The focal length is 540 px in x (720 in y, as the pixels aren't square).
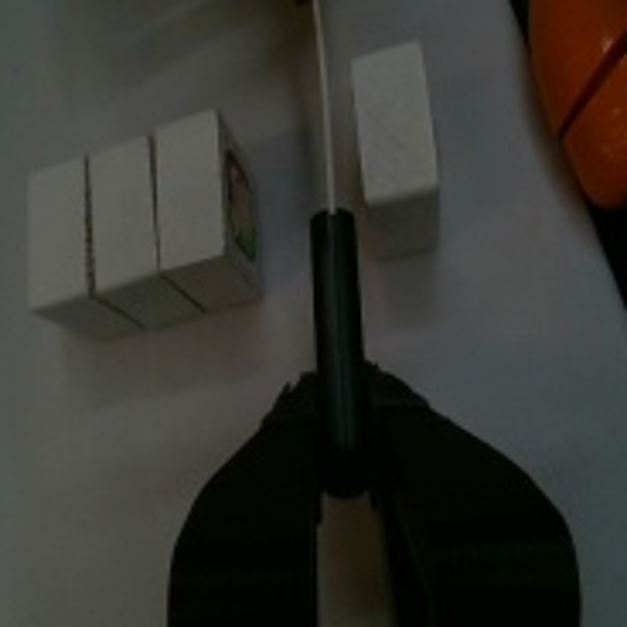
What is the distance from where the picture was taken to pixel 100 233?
0.18 meters

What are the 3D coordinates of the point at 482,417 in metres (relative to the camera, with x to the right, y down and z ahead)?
(0.054, 0.025, 0.171)

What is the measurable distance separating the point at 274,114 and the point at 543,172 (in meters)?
0.10

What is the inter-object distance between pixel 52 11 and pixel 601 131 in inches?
9.74

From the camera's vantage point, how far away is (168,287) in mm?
178

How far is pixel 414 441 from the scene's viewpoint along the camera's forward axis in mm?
98

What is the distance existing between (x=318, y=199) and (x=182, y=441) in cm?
8.4

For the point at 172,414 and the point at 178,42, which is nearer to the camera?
the point at 172,414

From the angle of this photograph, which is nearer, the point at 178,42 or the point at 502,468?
the point at 502,468

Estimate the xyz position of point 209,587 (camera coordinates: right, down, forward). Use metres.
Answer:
(-0.014, 0.028, 0.072)

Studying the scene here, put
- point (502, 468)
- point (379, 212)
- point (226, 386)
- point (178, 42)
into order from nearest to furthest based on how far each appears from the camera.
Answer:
point (502, 468) < point (379, 212) < point (226, 386) < point (178, 42)

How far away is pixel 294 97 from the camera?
21.6 cm

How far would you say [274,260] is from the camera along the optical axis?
0.20 m

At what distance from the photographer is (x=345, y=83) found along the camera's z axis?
0.21 m

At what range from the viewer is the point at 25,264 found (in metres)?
0.23

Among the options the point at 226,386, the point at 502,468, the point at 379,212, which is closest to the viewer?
the point at 502,468

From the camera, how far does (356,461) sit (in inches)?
4.62

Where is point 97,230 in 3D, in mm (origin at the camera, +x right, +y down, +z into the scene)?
(-72, -21, 177)

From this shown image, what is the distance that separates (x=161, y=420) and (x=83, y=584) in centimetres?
5.1

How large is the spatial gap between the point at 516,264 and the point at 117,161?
0.448 feet

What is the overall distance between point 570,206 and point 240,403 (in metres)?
0.12

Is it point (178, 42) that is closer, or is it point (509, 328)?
point (509, 328)

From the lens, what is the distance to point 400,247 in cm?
18.1
